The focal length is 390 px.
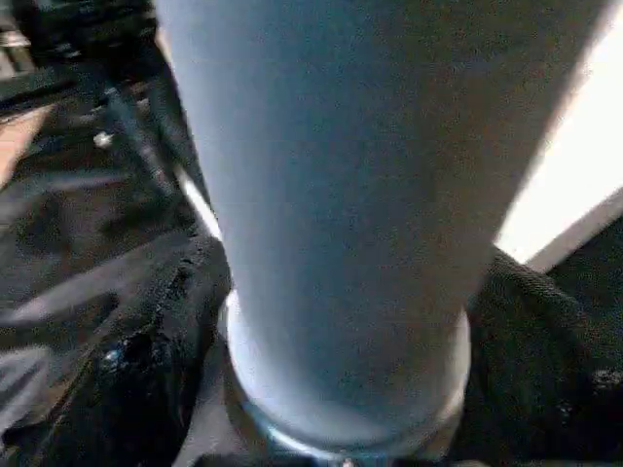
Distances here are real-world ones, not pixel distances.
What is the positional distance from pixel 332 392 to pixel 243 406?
21 millimetres

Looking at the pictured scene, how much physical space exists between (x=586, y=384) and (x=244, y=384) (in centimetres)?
5.8

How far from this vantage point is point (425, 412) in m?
0.071

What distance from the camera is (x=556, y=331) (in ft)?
0.215

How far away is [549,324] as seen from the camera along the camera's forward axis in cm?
6.7

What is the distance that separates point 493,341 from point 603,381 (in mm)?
19

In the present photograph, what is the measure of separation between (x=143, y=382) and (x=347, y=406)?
3.5 centimetres

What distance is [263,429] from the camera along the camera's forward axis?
76mm

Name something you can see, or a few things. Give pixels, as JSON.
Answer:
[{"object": "standing leg", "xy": [341, 196]}]

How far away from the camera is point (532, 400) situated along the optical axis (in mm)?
65

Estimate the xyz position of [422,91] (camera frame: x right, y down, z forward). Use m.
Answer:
(0.010, -0.013, 0.035)

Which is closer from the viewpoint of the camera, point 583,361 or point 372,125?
point 372,125

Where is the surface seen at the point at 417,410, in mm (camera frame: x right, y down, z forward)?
(19, 32, 71)

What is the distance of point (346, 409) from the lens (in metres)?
0.068

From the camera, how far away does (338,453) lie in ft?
0.231

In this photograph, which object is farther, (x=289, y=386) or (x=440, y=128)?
(x=289, y=386)

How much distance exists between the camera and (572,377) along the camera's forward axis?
0.060 m

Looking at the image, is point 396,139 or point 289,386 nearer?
point 396,139
